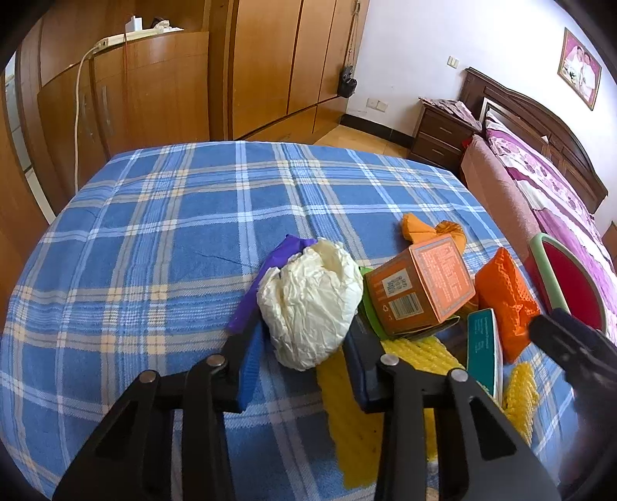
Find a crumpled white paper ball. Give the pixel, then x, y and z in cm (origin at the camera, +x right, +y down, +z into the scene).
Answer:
(309, 303), at (0.2, 2.1, 10.0)

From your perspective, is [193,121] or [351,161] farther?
[193,121]

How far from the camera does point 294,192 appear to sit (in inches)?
8.90

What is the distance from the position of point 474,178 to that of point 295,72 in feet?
3.79

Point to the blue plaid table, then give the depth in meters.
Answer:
[154, 251], 0.157 meters

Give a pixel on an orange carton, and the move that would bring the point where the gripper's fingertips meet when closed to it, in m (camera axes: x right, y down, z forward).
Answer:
(421,289), offset (0.058, -0.018, -0.023)

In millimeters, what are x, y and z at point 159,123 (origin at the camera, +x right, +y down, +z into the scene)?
(-402, -364, 489)

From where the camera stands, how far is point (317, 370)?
0.11m

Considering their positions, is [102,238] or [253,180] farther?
[253,180]

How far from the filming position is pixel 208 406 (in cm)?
5.5

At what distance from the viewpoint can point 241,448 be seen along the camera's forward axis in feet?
0.29

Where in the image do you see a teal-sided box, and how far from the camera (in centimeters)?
[482,347], 10.4 centimeters

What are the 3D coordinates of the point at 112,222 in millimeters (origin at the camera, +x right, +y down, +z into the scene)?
(-181, -30, 167)

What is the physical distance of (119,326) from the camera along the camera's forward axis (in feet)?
0.38

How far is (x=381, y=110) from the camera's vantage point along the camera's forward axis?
172.5 centimetres

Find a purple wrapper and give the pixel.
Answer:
(286, 251)

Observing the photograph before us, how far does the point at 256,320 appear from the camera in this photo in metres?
0.10

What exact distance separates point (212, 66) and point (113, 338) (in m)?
0.75

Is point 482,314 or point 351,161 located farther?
point 351,161

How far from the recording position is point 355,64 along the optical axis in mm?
1460

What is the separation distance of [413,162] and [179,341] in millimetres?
385

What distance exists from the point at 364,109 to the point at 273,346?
7.280 feet
